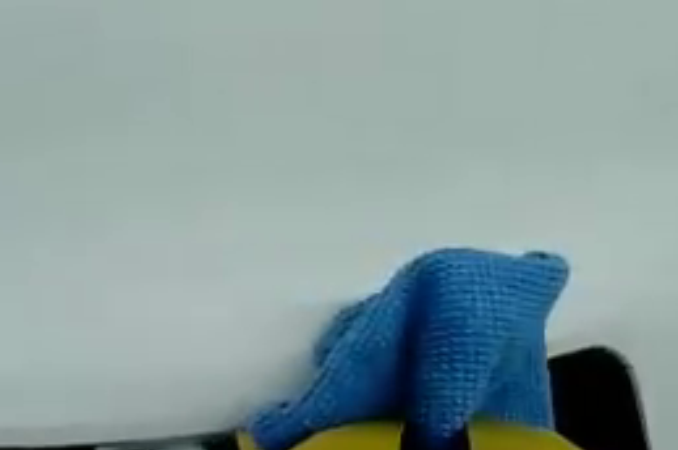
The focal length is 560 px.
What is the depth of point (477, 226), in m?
0.165
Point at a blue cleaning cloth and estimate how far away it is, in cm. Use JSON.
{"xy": [443, 346], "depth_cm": 10.5}
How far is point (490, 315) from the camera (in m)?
0.109
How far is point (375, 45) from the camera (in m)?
0.173
